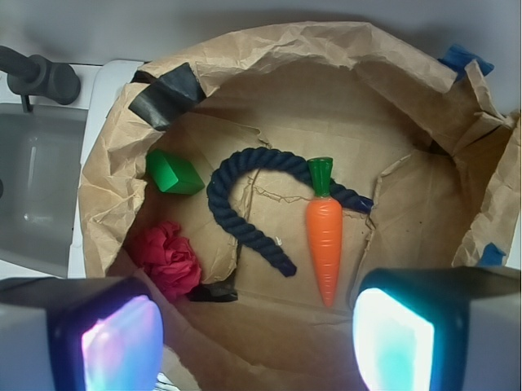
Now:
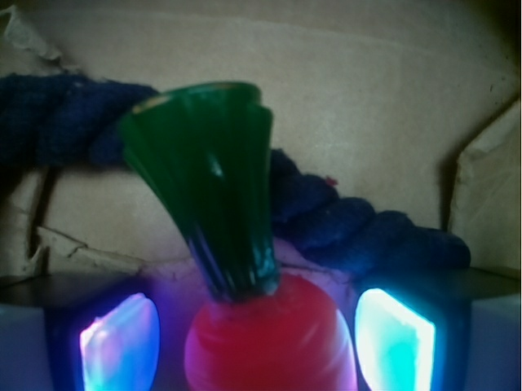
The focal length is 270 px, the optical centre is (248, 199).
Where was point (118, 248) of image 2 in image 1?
[274, 192]
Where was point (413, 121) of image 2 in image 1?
[362, 163]
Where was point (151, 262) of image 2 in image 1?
[283, 197]
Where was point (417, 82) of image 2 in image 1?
[364, 151]
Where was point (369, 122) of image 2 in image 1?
[348, 163]
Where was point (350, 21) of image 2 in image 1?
[345, 133]
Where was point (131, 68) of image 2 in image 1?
[281, 143]
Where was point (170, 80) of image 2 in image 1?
[292, 148]
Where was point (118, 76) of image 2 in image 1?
[278, 146]
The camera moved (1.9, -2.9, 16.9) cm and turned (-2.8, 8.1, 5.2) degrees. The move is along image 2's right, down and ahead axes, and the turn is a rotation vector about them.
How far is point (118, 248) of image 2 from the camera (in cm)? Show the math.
In image 1: (274, 192)
Lens distortion: small
Without the rotation = (274, 192) rotated by (2.8, -8.1, -5.2) degrees = (234, 178)
Shift in x = 234 - 118 = 116 px
Pixels from centre = 234 - 248 = -14 px
Depth = (focal length * move right - pixels from centre * move ahead) / shift = (270 * 1.9 - (-14) * 16.9) / 116 = (513 - (-236.6)) / 116 = 749.6 / 116 = 6.5 cm
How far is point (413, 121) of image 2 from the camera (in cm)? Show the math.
In image 1: (362, 163)
Lens distortion: too large to triangulate
Estimated depth ≈ 6.5 cm
